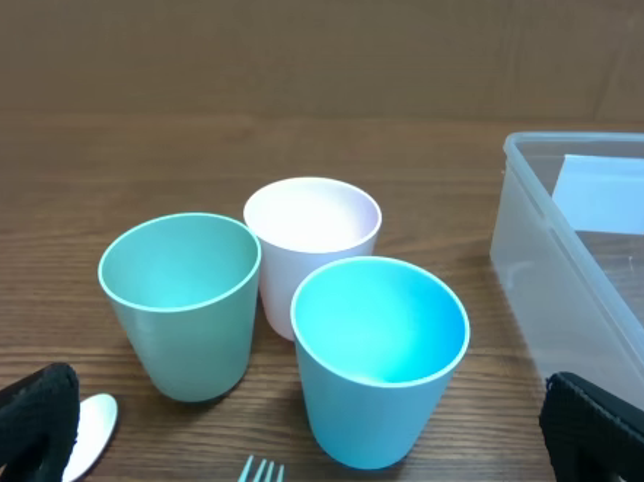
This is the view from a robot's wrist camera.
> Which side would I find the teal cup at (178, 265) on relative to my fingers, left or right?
left
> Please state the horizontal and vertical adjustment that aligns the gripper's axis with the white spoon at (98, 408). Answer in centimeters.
left 11.4 centimeters / down 12.7 centimeters
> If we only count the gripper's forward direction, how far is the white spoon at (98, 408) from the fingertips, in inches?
4.3 inches
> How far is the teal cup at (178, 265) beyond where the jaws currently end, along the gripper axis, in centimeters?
16.5 centimeters
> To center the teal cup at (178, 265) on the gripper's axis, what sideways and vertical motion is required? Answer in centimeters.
left 7.9 centimeters / down 7.2 centimeters
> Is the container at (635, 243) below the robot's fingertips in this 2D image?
no
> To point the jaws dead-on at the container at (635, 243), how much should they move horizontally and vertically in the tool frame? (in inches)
right 9.9 inches / down 4.1 inches
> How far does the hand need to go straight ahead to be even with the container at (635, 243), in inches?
9.9 inches
